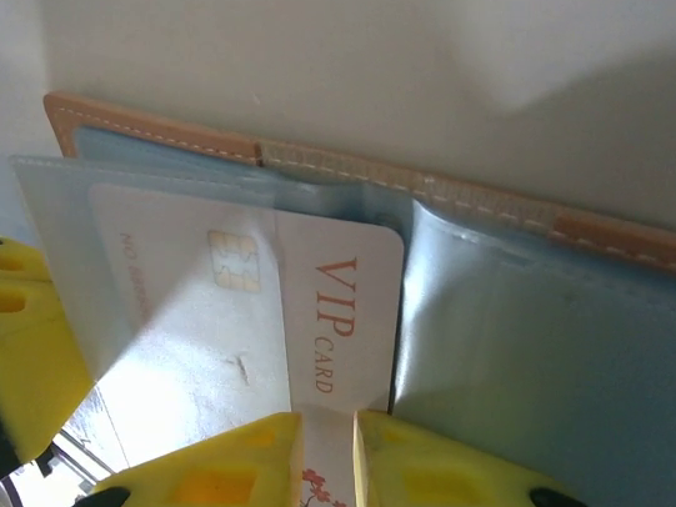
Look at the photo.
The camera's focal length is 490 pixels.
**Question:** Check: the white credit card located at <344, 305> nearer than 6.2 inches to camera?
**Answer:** yes

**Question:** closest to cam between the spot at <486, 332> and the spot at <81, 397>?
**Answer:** the spot at <486, 332>

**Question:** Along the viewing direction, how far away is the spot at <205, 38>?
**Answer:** 3.0 inches

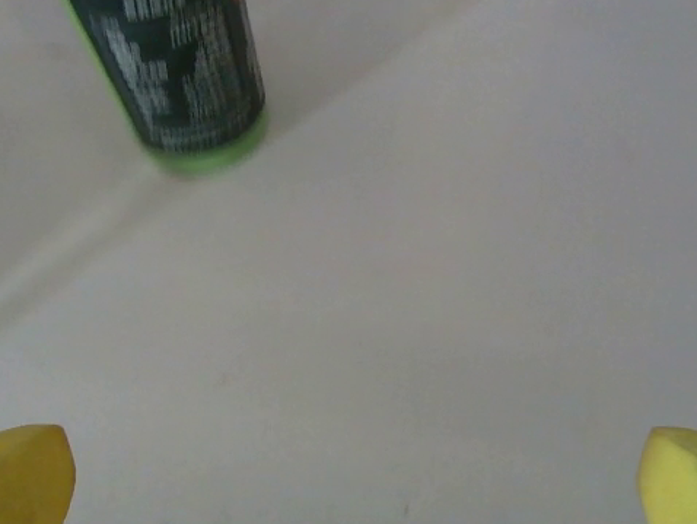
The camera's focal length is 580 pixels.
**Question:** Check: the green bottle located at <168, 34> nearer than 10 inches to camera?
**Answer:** yes

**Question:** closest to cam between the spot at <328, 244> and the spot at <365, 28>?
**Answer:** the spot at <328, 244>

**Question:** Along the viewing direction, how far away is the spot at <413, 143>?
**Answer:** 8.0 inches

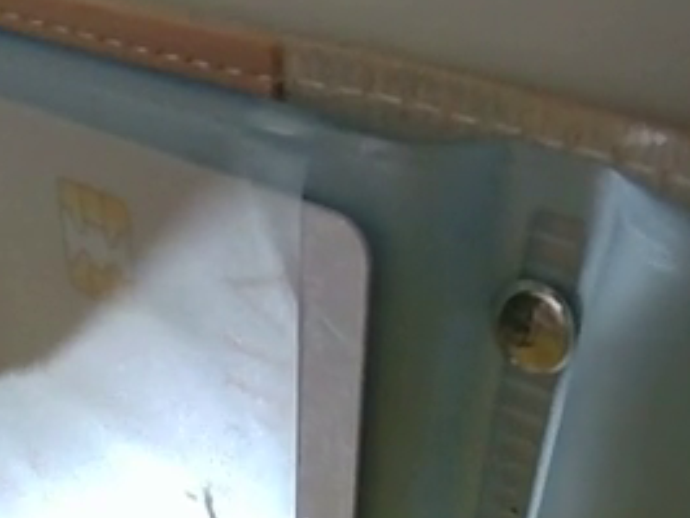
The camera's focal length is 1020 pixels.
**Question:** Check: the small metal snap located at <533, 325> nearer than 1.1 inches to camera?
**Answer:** no

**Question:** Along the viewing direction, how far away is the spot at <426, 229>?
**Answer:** 2.8 inches

